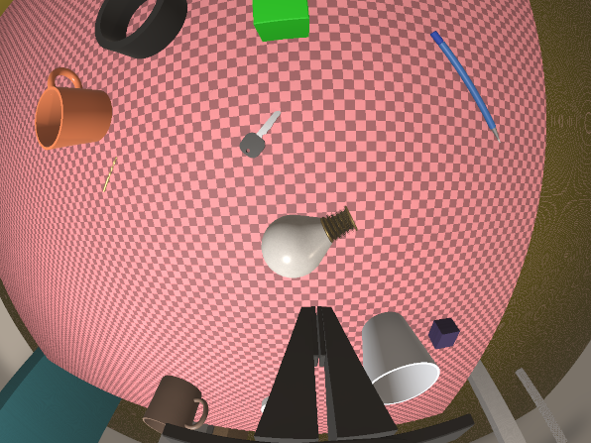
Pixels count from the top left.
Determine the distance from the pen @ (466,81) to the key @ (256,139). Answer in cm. Roughly 23 cm
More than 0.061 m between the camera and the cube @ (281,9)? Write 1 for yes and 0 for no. 1
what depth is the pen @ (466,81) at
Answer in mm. Roughly 181 mm
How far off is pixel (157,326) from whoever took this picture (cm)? Roughly 32 cm
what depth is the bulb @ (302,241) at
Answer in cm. Roughly 20 cm
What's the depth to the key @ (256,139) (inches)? Roughly 9 in
